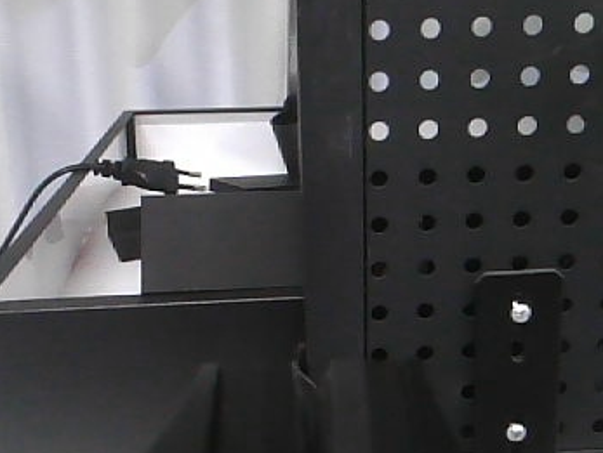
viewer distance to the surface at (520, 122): 27.6 centimetres
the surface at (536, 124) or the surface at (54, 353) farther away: the surface at (54, 353)
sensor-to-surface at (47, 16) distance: 99.8 centimetres
